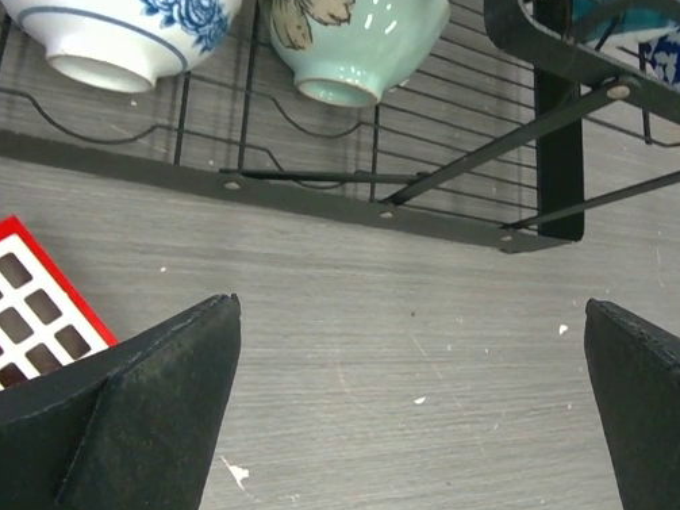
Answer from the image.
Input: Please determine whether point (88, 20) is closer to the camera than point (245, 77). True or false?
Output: True
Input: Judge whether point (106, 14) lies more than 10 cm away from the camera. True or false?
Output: True
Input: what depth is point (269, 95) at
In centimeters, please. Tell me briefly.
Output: Estimated at 38.2 cm.
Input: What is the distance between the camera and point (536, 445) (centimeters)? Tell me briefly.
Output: Close to 44.5 cm.
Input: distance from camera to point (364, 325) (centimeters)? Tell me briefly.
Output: Approximately 40.4 cm.
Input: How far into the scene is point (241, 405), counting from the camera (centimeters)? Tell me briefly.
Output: Maybe 36.4 cm.
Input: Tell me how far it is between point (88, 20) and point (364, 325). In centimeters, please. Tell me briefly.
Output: Looks like 23.9 cm.
